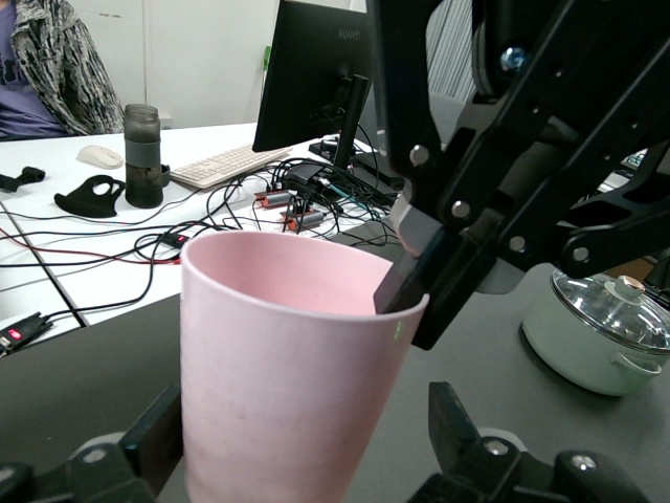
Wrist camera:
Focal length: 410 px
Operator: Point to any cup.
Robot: (x=283, y=357)
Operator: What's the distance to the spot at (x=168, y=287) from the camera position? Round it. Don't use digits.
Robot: Seventy-two centimetres.
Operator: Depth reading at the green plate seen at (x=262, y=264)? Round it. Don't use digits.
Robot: Green plate not visible.
